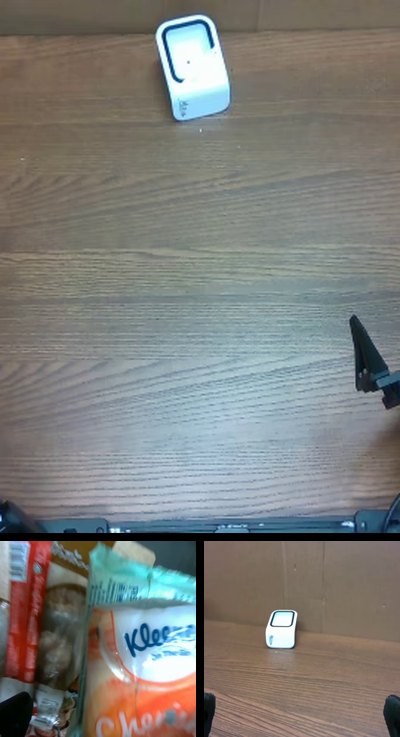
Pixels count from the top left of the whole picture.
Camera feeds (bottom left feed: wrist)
how much do we translate the arm in the plane at right angles to the fingers to target the barcode at <19, 554>
[A] right 0.09m / down 0.07m
[B] left 0.09m / up 0.07m
[C] left 0.09m / down 0.07m
[D] right 0.09m / up 0.07m
[B] left 0.09m / up 0.07m
What is the forward (approach-axis) distance from the jaw tips to the barcode at <19, 554>?
[A] 0.19m
[B] 0.84m
[C] 0.09m
[D] 0.40m
[C] 0.09m
